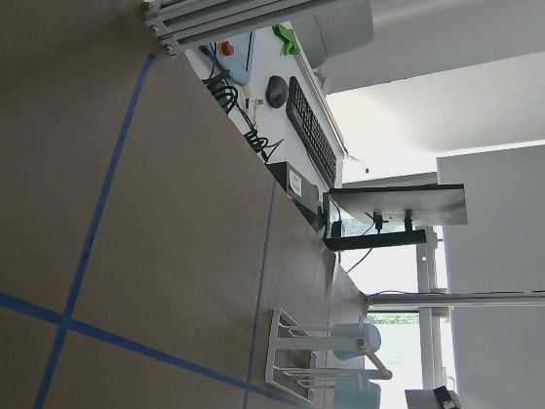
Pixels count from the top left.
Question: Between point (105, 201) and point (453, 135), which is nearer the lens? Answer in JSON.
Answer: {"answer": "point (105, 201)"}

Question: How far are point (68, 241) and point (201, 274) from each other in cm? A rough figure will do. Answer in JSON.
Answer: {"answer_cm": 24}

Question: Where along the depth axis is point (292, 86), counting from the camera in cm? A rough figure will do. Answer in JSON.
Answer: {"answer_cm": 135}

Question: Which one is more in the foreground, point (402, 212) or point (68, 241)? Answer in JSON.
Answer: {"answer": "point (68, 241)"}

Question: If I'm looking through this camera, how far away is point (201, 274) in cm? A rough figure will do. Answer in JSON.
Answer: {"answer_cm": 64}

Question: What's the depth to point (9, 233) in cm? A rough figure will do. Answer in JSON.
Answer: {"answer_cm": 38}

